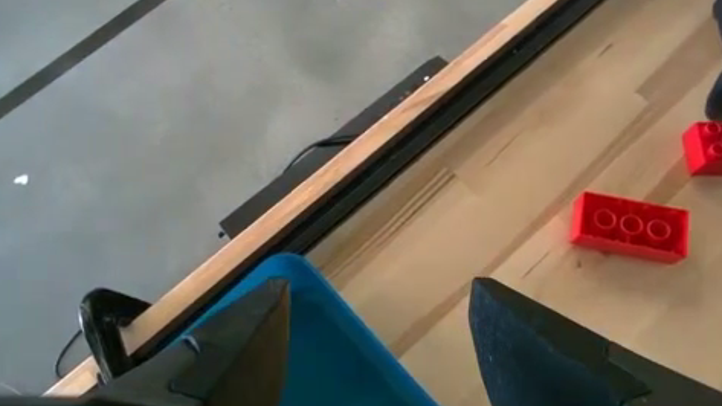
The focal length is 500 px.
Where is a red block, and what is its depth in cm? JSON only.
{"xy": [634, 228], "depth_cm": 31.5}
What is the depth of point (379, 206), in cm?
36.2
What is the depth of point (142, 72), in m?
1.556
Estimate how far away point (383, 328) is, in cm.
33.1
